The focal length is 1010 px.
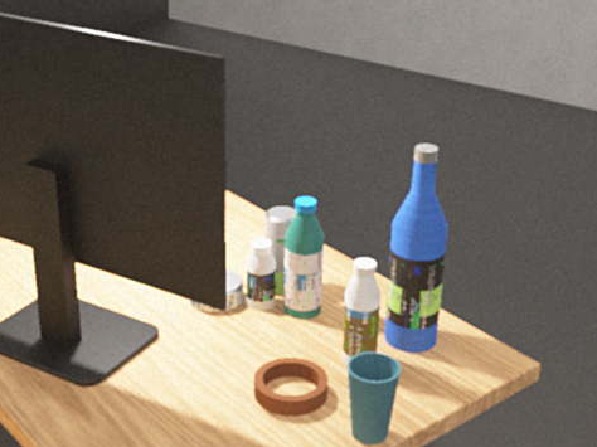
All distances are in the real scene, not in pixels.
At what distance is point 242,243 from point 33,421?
558 mm

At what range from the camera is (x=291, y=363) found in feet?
4.523

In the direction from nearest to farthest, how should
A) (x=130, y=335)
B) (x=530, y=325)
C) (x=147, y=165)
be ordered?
(x=147, y=165), (x=130, y=335), (x=530, y=325)

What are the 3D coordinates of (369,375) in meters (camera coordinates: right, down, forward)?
(0.090, 0.192, 1.277)

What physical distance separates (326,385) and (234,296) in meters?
0.262

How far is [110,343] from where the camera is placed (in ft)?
4.705

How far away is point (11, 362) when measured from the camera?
140.3 cm

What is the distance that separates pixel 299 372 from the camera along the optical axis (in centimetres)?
138.3

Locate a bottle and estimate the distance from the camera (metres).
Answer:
(362, 311), 1.372 metres

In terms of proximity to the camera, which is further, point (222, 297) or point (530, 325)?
point (530, 325)

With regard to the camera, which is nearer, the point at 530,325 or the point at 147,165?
the point at 147,165

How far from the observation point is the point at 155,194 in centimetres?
126.2

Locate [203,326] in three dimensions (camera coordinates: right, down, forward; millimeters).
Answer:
(-141, 153, 1498)

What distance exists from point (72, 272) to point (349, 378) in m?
0.419

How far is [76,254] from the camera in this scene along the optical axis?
1379 mm

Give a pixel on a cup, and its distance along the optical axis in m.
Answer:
(372, 396), 1.220 m

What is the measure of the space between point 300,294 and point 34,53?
20.49 inches

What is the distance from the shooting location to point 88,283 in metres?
1.603

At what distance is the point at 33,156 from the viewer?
1347 millimetres
